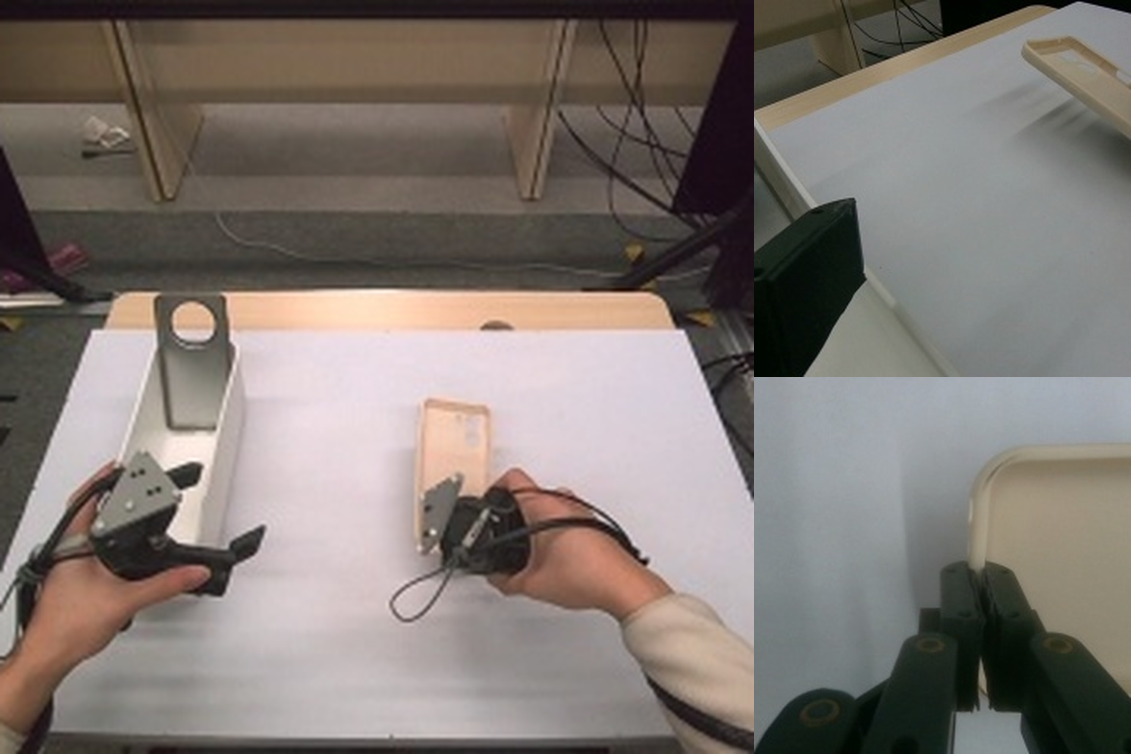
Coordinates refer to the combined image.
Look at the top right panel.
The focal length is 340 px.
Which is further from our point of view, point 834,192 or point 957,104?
point 957,104

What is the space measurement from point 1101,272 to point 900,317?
15.3 cm

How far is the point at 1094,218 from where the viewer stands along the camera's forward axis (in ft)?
0.79

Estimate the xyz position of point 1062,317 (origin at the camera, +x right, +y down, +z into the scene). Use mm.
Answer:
(71, 76, 193)

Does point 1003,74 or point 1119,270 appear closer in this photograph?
point 1119,270

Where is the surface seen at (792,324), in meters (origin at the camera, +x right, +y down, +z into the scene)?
(-0.028, 0.025, 0.067)

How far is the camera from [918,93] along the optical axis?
1.324 ft

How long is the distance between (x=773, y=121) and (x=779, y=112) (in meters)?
0.02

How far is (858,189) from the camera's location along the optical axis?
11.61 inches

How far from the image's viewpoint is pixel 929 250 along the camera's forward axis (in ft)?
0.79

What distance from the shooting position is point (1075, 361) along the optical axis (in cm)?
17.5

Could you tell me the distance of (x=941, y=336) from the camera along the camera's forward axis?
0.640 ft

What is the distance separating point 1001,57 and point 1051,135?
0.19m

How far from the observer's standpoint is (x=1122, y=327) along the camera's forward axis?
184mm

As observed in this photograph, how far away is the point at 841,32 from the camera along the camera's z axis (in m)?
1.64

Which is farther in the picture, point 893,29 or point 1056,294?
point 893,29

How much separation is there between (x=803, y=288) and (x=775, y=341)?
0.41 inches
